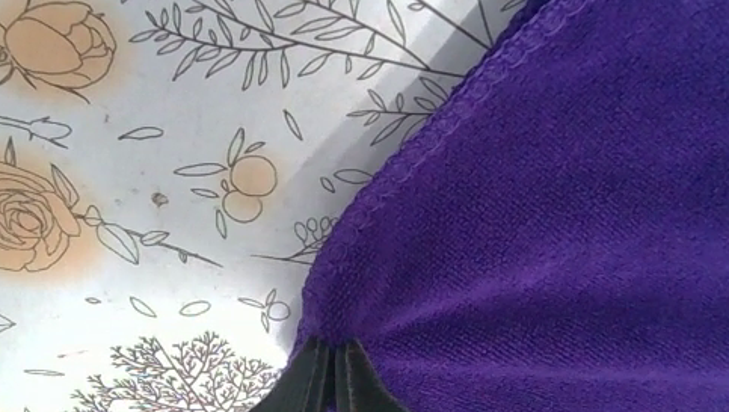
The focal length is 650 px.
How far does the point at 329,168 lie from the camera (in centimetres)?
14.2

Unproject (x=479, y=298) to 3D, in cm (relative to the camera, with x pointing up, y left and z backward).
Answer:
(-2.3, -2.9, -16.4)

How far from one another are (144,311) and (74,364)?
0.024 m

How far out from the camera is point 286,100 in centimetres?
13.3

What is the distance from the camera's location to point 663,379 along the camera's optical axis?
0.622 ft

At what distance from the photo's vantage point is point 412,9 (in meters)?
0.129

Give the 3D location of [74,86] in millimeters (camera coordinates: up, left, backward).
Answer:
(23, 56, -125)

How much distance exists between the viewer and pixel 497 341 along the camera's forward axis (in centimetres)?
17.0

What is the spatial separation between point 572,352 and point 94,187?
0.128 metres

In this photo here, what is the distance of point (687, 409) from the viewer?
19.9cm

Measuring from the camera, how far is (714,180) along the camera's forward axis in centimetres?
16.0

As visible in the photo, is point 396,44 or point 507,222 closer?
point 396,44

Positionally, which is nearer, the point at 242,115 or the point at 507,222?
the point at 242,115

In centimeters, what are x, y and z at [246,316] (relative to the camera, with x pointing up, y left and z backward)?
(-2.7, 2.9, -15.6)

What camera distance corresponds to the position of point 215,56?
12.7cm

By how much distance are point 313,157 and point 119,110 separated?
4.0 centimetres

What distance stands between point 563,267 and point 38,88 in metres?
0.126

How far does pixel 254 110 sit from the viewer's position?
0.133m

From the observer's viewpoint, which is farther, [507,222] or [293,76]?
[507,222]

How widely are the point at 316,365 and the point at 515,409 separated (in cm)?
9.2
